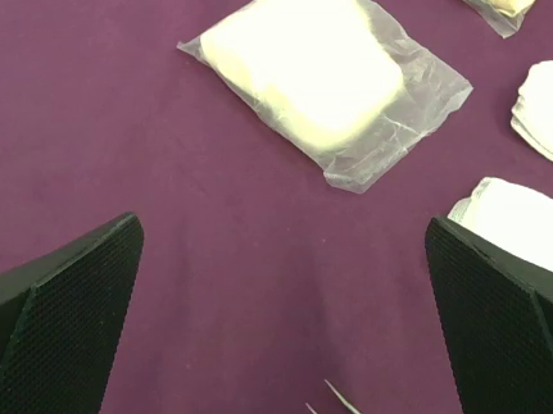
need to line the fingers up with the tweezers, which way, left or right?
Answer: Right.
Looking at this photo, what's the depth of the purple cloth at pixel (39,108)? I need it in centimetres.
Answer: 25.0 cm.
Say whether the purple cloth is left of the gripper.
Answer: Yes.
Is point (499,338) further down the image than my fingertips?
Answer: Yes.
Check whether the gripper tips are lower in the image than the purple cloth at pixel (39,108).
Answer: Yes.
